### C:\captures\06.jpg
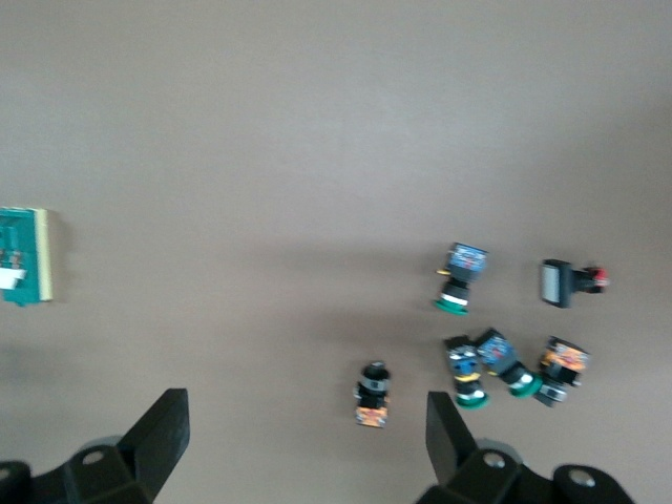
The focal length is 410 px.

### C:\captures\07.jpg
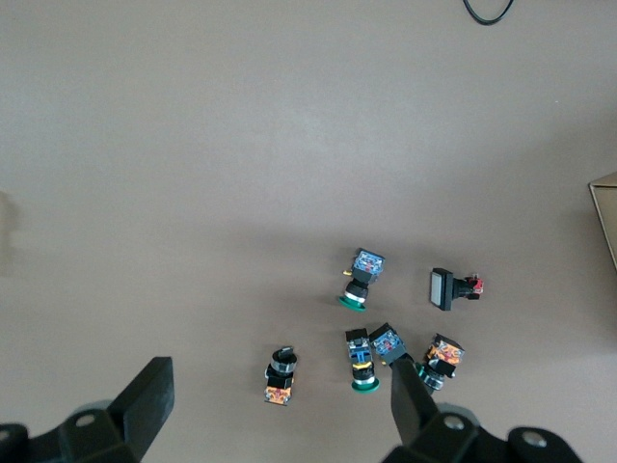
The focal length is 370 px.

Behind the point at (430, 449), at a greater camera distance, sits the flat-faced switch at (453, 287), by 393mm.
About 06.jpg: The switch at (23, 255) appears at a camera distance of 496mm.
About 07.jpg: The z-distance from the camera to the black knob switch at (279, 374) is 508mm.
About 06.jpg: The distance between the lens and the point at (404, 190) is 472mm.
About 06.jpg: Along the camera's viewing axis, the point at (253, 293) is 510mm out.
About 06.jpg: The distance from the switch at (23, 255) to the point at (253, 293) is 286mm.
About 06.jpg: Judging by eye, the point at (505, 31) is 436mm from the camera.
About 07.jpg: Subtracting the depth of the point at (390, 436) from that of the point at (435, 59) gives -71mm.
